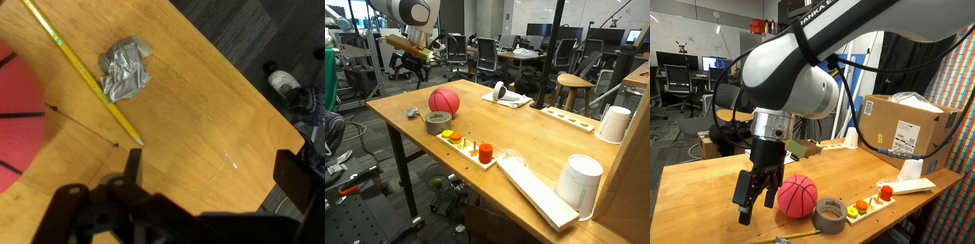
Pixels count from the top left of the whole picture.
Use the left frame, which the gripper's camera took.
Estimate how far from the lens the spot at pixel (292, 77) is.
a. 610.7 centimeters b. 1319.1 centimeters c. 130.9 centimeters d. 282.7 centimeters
c.
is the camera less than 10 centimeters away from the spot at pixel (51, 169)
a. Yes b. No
b.
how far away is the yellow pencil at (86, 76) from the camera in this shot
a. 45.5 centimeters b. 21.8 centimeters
b.
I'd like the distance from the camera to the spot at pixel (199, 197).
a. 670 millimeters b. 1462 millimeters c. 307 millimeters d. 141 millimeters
c.
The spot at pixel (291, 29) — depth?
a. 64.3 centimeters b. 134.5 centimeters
b.
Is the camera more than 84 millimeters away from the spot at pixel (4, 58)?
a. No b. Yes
b.
